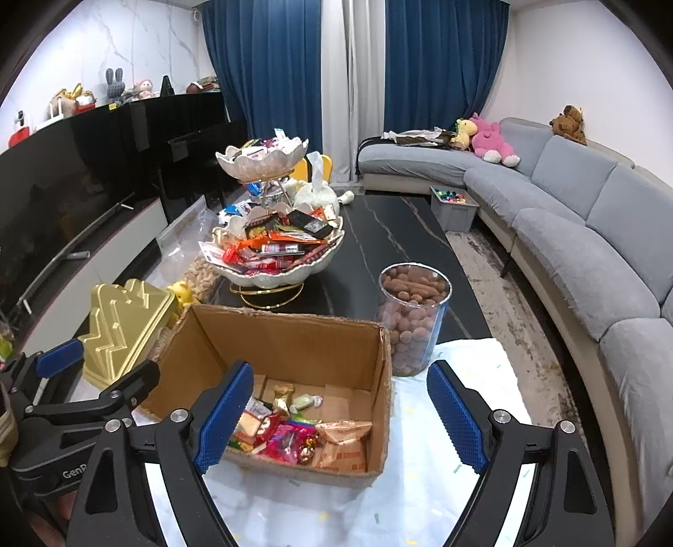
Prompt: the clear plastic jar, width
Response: 8.7 cm

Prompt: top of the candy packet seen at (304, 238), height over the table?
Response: 14.0 cm

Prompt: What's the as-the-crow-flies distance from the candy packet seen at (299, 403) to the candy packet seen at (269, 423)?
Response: 5.3 cm

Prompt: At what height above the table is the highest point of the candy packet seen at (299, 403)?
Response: 1.8 cm

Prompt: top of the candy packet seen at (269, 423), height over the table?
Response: 3.5 cm

